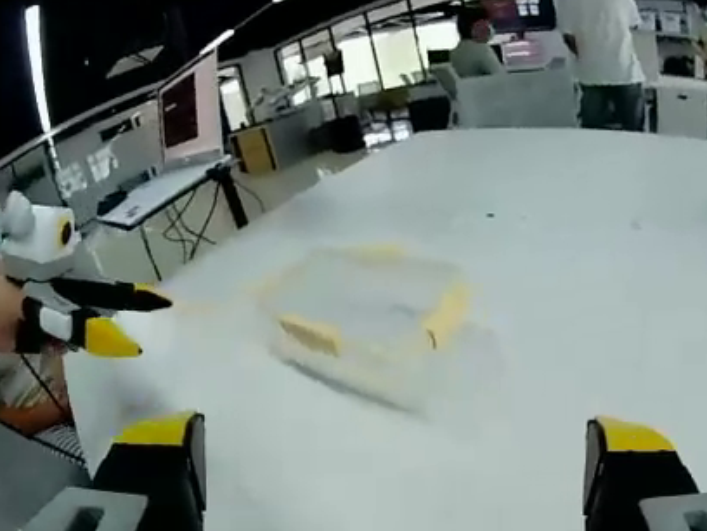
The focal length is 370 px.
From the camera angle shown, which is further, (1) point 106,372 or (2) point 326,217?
(2) point 326,217

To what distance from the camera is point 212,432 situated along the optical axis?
29.1cm

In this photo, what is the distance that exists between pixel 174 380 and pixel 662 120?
10.577 ft

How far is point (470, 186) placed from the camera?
0.629 meters

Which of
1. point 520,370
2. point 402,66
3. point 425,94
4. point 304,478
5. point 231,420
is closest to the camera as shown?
point 304,478

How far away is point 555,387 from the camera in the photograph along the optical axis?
9.26 inches

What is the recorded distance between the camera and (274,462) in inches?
9.89

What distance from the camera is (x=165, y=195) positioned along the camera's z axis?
65.1cm

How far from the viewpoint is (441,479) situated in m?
0.206

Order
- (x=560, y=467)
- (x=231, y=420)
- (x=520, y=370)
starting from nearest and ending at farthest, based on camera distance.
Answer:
(x=560, y=467)
(x=520, y=370)
(x=231, y=420)

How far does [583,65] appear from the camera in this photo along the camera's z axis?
190.0 cm

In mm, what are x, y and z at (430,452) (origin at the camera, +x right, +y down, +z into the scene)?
(51, 129, 227)

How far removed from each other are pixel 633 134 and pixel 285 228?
2.923 ft

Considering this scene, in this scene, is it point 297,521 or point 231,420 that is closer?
point 297,521

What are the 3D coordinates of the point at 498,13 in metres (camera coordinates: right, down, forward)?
(1.195, -2.183, 2.439)

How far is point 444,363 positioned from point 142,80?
19.915ft

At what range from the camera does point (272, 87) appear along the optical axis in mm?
5562

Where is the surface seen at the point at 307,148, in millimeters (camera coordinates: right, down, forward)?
(-644, -1591, 4826)

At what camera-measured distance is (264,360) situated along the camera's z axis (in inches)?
14.37

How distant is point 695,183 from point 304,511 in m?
0.728

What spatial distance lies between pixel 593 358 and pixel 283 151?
4.820m

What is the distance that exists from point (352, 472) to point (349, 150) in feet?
15.597

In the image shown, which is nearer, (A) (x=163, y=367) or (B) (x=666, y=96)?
(A) (x=163, y=367)
